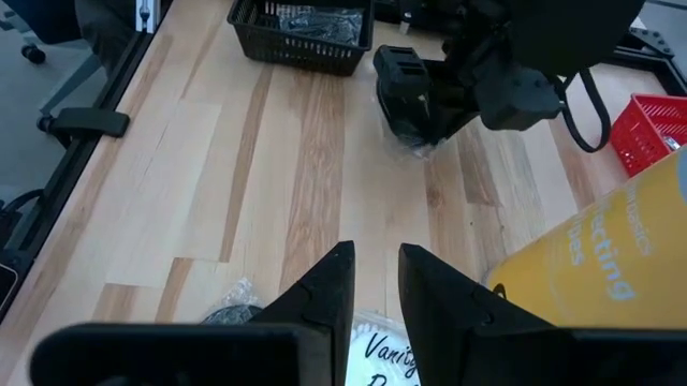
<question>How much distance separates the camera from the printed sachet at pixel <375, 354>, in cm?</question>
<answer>About 24.8 centimeters</answer>
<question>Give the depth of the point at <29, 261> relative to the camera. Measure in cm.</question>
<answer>About 26.1 centimeters</answer>
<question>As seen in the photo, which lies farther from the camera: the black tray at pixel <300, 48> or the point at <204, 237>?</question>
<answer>The black tray at pixel <300, 48></answer>
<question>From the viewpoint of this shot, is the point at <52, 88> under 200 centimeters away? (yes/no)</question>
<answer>Yes</answer>
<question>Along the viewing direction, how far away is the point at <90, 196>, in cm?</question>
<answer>About 29.4 centimeters</answer>
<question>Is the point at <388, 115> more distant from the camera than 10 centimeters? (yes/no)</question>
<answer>Yes</answer>
